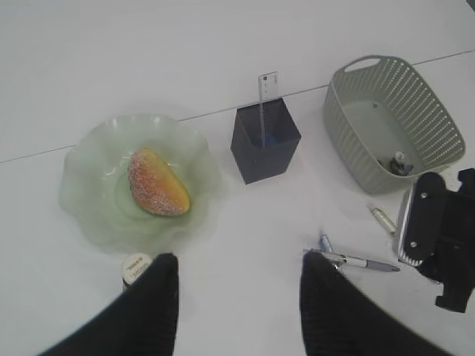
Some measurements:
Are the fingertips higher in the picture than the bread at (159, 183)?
No.
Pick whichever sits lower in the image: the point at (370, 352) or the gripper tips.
The point at (370, 352).
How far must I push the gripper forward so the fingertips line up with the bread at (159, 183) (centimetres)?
~39.9 centimetres.
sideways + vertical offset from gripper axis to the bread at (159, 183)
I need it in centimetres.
Left: 10.8 centimetres, down: 12.8 centimetres.
